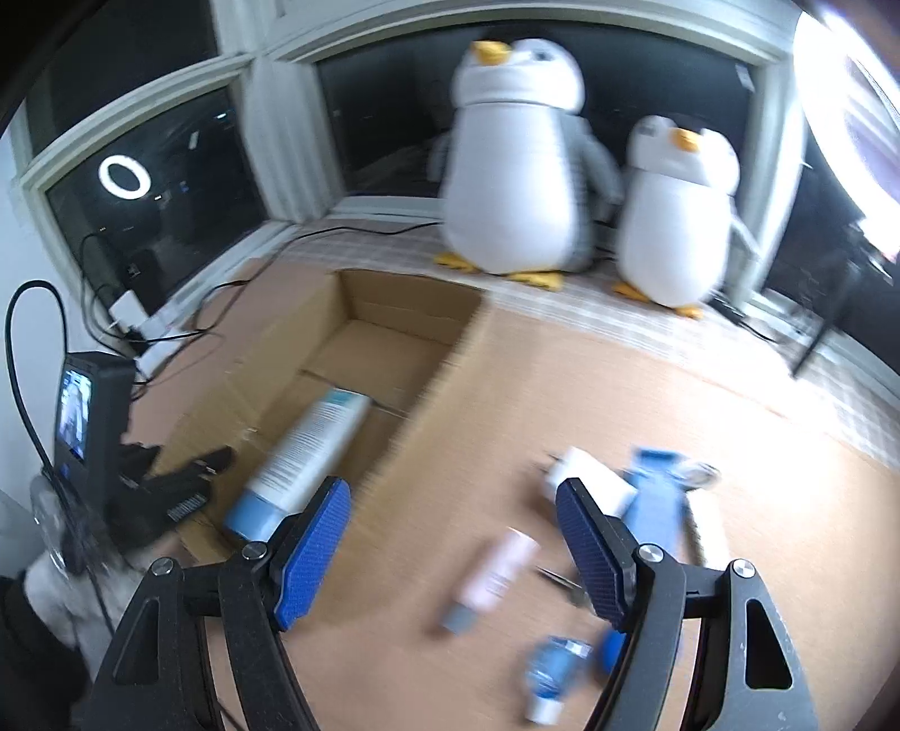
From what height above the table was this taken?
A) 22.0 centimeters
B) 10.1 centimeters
A
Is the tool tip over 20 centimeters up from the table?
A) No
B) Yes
A
